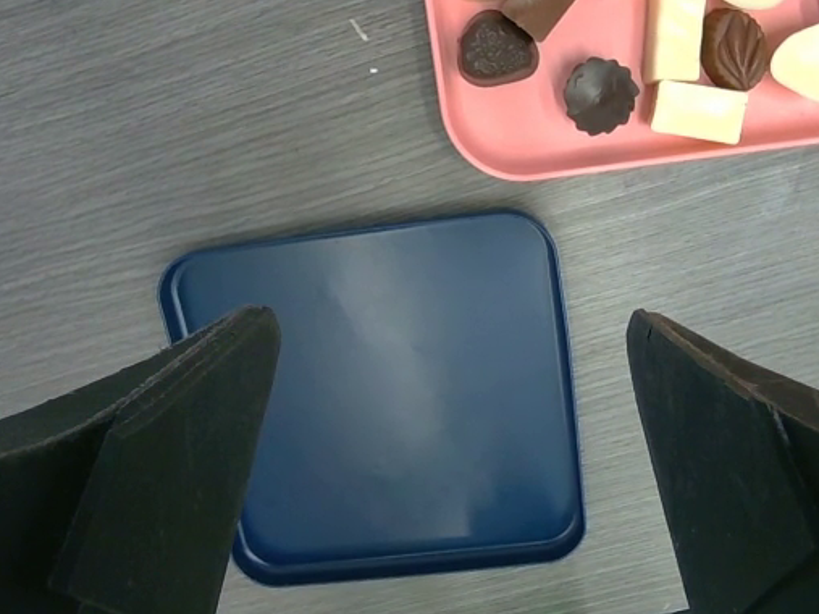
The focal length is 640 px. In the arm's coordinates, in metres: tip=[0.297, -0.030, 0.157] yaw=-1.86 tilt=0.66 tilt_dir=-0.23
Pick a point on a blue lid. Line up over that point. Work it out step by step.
Blue lid: pixel (419, 453)
Spot straight below the gripper: (468, 217)
Offset right in the image ≈ -0.025 m
Offset up in the image ≈ -0.122 m
Image right, in the arm's axes = (cos(yaw), sin(yaw)) = (cos(-1.86), sin(-1.86)) = (-0.285, -0.958)
Image up, in the arm's axes = (-sin(yaw), cos(yaw)) = (0.958, -0.285)
Move = offset right · image right + offset up · image up = -0.025 · (-0.285, -0.958) + (-0.122) · (0.958, -0.285) = (-0.110, 0.059) m
Target = tip + move = (0.297, -0.030) + (-0.110, 0.059) = (0.187, 0.029) m
Distance to move = √((-0.110)² + 0.059²) = 0.125 m
Lined up to begin with (within 0.02 m)? 0.125 ≥ 0.02, so no
